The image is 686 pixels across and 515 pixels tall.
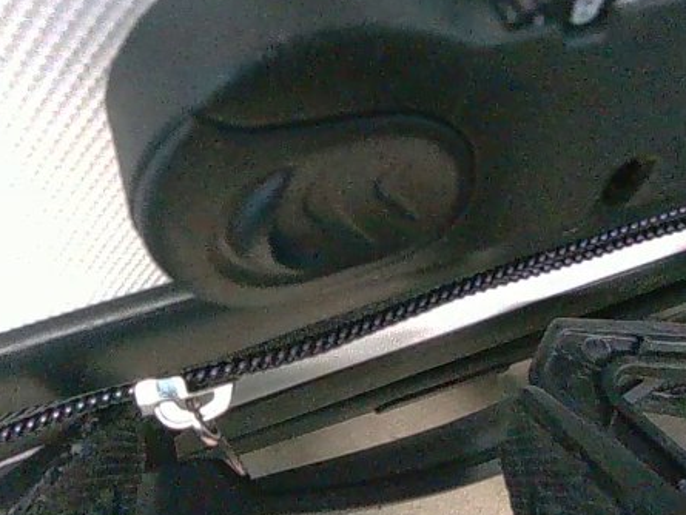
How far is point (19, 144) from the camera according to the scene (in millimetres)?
52

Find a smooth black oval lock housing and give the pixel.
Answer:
(440, 153)

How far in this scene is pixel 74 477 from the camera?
0.245 feet

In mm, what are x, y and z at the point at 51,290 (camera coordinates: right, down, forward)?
(-35, 4, 70)

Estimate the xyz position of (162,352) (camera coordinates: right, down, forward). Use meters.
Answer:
(-0.025, 0.013, 0.085)

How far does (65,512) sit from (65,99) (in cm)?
5.1

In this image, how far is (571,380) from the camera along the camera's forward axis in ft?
0.399

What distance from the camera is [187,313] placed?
0.079 metres

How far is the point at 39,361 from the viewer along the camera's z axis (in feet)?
0.253

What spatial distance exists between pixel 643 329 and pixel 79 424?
0.334ft

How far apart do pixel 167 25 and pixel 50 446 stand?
0.175ft

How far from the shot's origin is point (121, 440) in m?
0.090

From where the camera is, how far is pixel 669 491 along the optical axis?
0.064 m

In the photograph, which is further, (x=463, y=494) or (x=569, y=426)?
(x=463, y=494)

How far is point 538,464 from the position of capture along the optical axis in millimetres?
87
